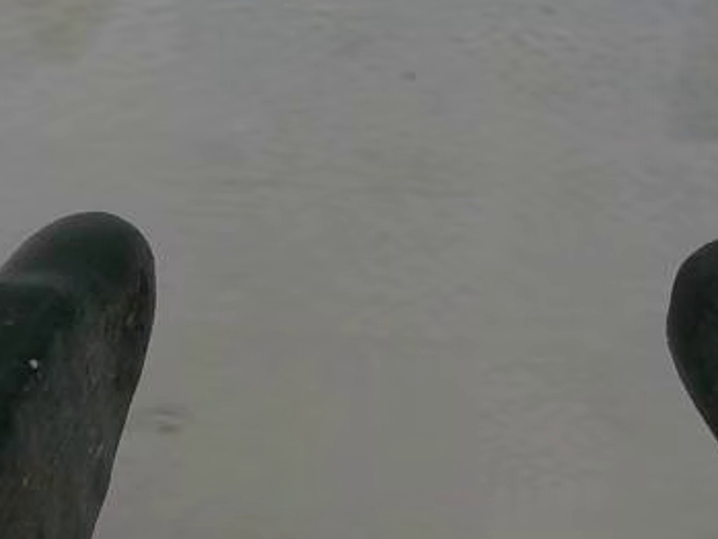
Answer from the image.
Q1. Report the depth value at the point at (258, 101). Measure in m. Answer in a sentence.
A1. The estimated depth of the point at (258, 101) from the camera is 0.290 metres.

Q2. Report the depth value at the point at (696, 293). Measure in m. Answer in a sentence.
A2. The estimated depth of the point at (696, 293) from the camera is 0.096 metres.

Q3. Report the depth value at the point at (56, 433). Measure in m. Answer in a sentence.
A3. The estimated depth of the point at (56, 433) from the camera is 0.073 metres.

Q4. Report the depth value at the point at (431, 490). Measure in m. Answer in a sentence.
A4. The estimated depth of the point at (431, 490) from the camera is 0.370 metres.

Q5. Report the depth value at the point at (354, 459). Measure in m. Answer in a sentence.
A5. The estimated depth of the point at (354, 459) from the camera is 0.364 metres.

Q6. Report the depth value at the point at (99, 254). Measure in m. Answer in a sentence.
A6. The estimated depth of the point at (99, 254) from the camera is 0.089 metres.

